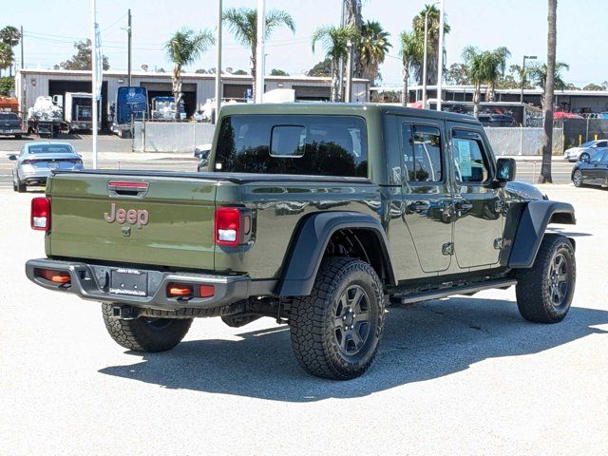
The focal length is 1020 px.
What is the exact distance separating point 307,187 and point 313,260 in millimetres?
505

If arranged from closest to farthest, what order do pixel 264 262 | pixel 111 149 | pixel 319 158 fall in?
pixel 264 262, pixel 319 158, pixel 111 149

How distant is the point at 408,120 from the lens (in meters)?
8.05

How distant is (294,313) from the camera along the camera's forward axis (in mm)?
6953

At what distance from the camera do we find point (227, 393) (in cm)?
677

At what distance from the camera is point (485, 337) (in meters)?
8.91

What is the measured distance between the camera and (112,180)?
22.3 feet

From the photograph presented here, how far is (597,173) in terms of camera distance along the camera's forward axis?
108 ft

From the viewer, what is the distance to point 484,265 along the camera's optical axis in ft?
29.6

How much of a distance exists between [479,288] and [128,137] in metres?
57.4

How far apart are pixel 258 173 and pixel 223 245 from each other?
204 centimetres

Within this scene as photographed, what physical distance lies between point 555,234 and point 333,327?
11.7 feet

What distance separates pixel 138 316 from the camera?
6.90 metres

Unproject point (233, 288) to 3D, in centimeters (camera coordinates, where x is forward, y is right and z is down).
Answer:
(630, -44, 37)

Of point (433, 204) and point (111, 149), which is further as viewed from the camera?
point (111, 149)

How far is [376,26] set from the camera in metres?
70.8

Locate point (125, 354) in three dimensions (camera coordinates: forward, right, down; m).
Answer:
(8.00, -1.40, 1.00)

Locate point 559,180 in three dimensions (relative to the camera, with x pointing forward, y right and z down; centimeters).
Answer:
(3981, 999, -188)

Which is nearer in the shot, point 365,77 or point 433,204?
point 433,204

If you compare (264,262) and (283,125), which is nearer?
(264,262)

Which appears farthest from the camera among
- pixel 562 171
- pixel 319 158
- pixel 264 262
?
pixel 562 171

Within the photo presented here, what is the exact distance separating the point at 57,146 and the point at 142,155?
878 inches

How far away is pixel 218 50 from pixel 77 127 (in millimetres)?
24141
